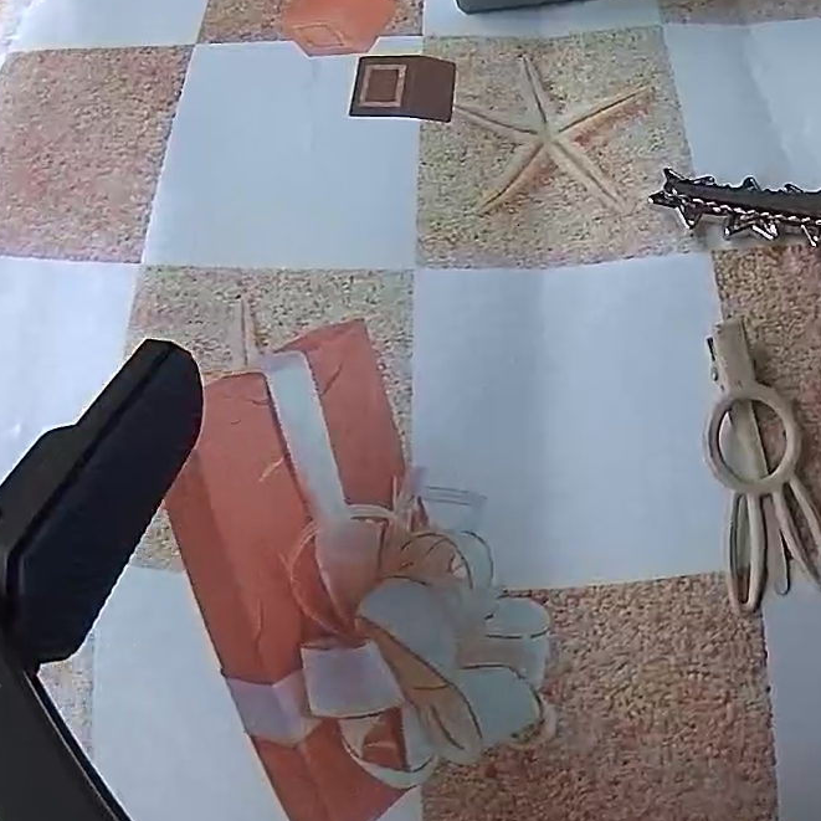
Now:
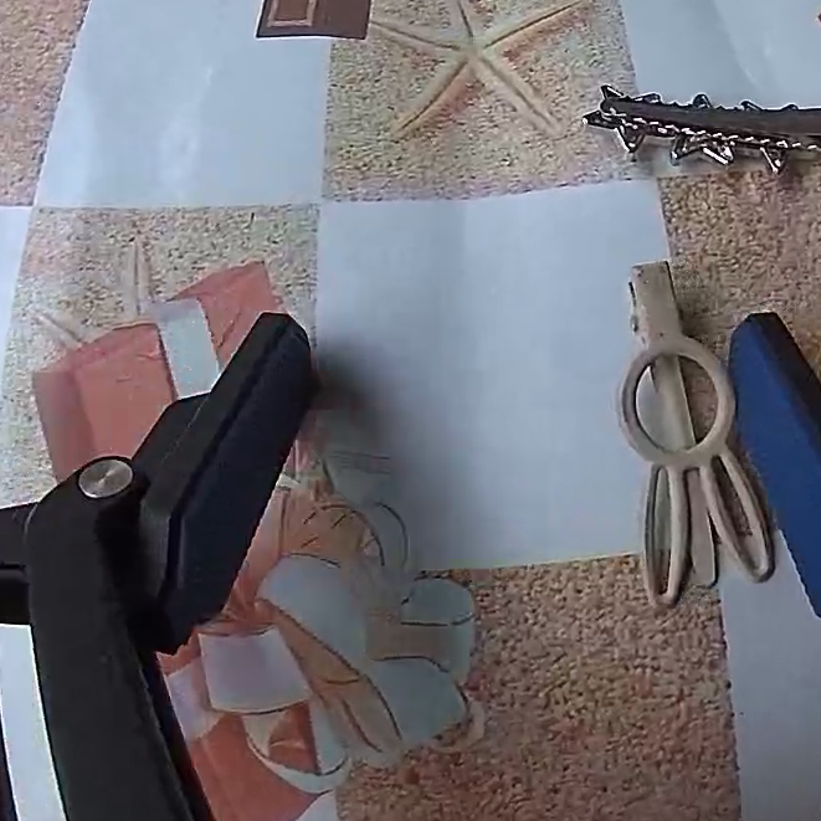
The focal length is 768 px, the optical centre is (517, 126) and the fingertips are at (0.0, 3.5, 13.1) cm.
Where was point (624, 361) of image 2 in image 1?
[708, 406]
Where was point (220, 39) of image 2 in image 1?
[314, 115]
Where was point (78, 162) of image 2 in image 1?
[183, 224]
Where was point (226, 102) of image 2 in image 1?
[323, 175]
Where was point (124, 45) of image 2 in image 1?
[222, 116]
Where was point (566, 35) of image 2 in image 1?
[630, 122]
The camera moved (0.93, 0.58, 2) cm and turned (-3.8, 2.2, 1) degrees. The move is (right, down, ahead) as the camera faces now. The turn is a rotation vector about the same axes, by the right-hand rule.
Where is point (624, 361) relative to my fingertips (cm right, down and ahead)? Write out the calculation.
Match in image 1: (708, 406)
Lens distortion: too large to triangulate
Depth: about 12.2 cm
Right of the camera: about 1.8 cm
Down from the camera: about 3.9 cm
From the fingertips = (right, down, depth) - fingertips = (1.8, 3.9, 12.2) - (0.0, 3.5, 13.1) = (1.8, 0.4, -0.9) cm
Between the fingers? yes
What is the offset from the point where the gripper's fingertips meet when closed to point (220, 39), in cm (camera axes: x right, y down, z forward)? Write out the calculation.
Match in image 1: (314, 115)
Lens distortion: too large to triangulate
Depth: about 15.9 cm
Right of the camera: about -6.5 cm
Down from the camera: about -1.9 cm
From the fingertips = (right, down, depth) - fingertips = (-6.5, -1.9, 15.9) - (0.0, 3.5, 13.1) = (-6.5, -5.4, 2.8) cm
Between the fingers? no
